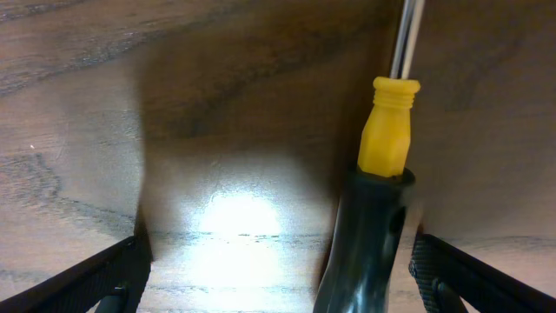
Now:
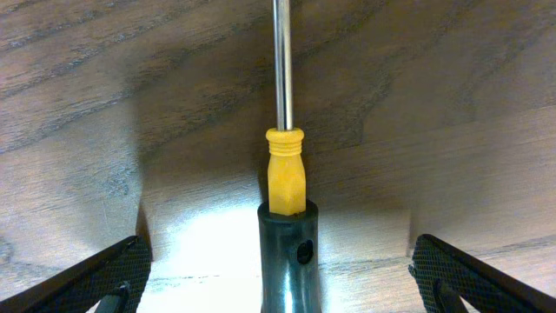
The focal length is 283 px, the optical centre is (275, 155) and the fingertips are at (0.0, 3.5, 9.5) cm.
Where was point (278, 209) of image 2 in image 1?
[375, 168]
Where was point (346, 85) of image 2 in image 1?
[468, 37]
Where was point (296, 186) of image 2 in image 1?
[401, 145]
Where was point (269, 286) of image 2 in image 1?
[347, 251]
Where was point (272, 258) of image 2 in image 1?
[358, 222]
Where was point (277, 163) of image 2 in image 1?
[382, 116]
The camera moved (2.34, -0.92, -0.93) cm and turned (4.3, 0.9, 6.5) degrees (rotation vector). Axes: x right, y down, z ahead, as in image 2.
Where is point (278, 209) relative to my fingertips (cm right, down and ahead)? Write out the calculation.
Same point in image 1: (375, 168)
Lens distortion: small
Without the rotation = (375, 168) rotated by (-4.3, -0.9, -6.5) degrees = (373, 178)
Parallax in x = 373 - 278 = 95 px
Pixels from centre = 373 - 275 = 98 px
Depth = (focal length * move right - pixels from centre * move ahead) / parallax = (283 * 2.34 - 98 * (-0.93)) / 95 = (662.22 - (-91.14)) / 95 = 753.36 / 95 = 7.9 cm
Right of the camera = (x - centre x) * depth / focal length = (278 - 275) * 7.9 / 283 = 0.1 cm
Down from the camera = (y - centre y) * depth / focal length = (209 - 155) * 7.9 / 283 = 1.5 cm
Offset = (right, down, depth) - fingertips = (0.1, 1.5, 7.9) - (0.0, 3.5, 9.5) = (0.1, -2.0, -1.6) cm
Between the fingers? no
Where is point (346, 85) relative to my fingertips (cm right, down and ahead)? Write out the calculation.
Same point in image 1: (468, 37)
Lens distortion: small
Without the rotation = (468, 37) rotated by (-4.3, -0.9, -6.5) degrees = (443, 42)
Parallax in x = 443 - 346 = 97 px
Pixels from centre = 443 - 275 = 168 px
Depth = (focal length * move right - pixels from centre * move ahead) / parallax = (283 * 2.34 - 168 * (-0.93)) / 97 = (662.22 - (-156.24)) / 97 = 818.46 / 97 = 8.4 cm
Right of the camera = (x - centre x) * depth / focal length = (346 - 275) * 8.4 / 283 = 2.1 cm
Down from the camera = (y - centre y) * depth / focal length = (85 - 155) * 8.4 / 283 = -2.1 cm
Offset = (right, down, depth) - fingertips = (2.1, -2.1, 8.4) - (0.0, 3.5, 9.5) = (2.1, -5.6, -1.1) cm
Between the fingers? no
